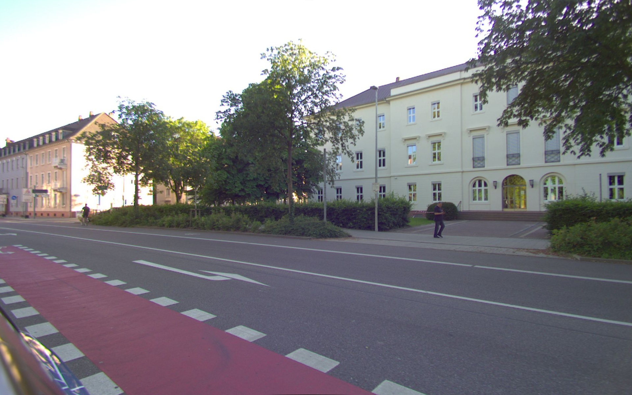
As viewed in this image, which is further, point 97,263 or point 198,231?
point 198,231

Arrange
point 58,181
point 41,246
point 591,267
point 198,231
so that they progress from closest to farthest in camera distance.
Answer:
point 591,267 < point 41,246 < point 198,231 < point 58,181

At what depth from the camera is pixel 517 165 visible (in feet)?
93.8

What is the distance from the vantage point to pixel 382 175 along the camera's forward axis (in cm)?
3744

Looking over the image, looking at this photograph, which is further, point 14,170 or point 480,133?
point 14,170

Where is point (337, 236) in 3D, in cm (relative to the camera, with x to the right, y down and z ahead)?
(128, 191, 1611)

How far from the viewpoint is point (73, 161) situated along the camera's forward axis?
4821 cm

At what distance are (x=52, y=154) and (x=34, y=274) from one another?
189 ft

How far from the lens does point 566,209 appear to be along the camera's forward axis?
565 inches

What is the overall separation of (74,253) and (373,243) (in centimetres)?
1080

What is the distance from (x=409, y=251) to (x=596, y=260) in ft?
16.2

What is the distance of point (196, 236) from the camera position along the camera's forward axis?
17.4m

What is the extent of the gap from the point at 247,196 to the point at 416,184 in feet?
57.3

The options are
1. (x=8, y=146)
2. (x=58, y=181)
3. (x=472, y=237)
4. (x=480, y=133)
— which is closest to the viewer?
(x=472, y=237)

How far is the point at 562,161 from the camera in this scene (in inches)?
1042

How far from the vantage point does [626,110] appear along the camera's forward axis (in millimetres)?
10456

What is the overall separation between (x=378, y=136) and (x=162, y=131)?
22.9 m

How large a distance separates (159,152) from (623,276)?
28261 mm

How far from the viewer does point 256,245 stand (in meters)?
12.8

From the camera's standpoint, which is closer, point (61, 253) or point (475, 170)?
point (61, 253)

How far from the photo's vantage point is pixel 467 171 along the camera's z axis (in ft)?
102

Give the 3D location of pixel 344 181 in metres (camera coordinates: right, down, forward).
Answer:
(4.14, -1.82, 40.69)

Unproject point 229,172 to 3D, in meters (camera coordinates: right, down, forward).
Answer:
(-7.58, -2.18, 30.50)
